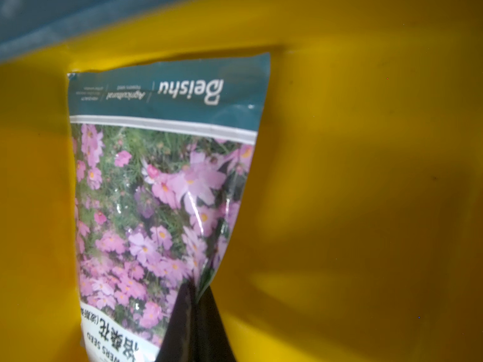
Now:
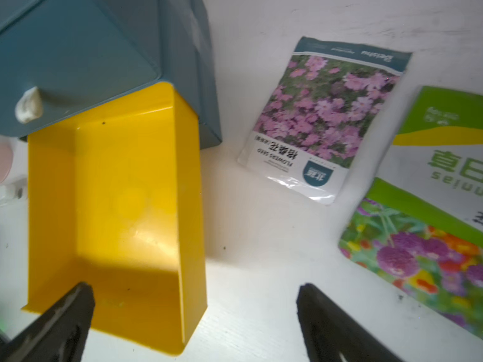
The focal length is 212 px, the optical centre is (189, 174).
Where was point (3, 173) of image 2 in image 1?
out of view
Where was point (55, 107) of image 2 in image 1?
out of view
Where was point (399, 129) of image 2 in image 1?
out of view
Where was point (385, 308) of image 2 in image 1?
out of view
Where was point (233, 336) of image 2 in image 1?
out of view
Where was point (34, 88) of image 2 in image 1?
out of view
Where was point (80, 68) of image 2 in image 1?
out of view
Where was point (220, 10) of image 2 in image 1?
out of view
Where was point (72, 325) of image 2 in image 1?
on the gripper
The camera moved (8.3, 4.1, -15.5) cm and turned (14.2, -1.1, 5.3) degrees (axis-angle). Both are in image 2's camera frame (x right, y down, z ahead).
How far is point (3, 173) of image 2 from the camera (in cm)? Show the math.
In image 1: out of view, so can't triangulate
Depth by eye ≈ 48.7 cm
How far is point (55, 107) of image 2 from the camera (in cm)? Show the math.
In image 1: out of view, so can't triangulate
Depth by eye ≈ 17.7 cm
